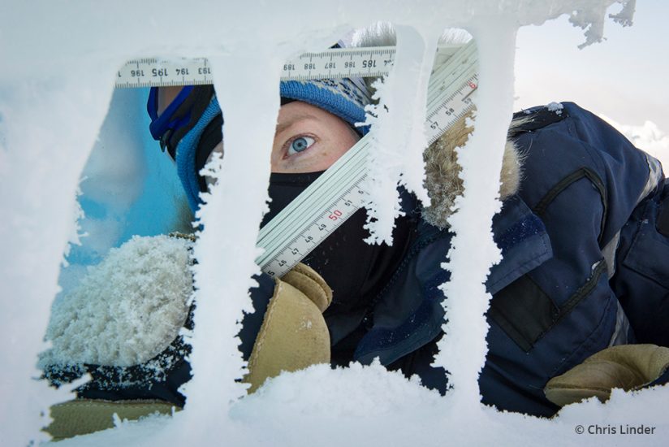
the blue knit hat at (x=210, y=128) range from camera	47.6 centimetres
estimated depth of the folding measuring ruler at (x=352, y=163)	33.7 centimetres
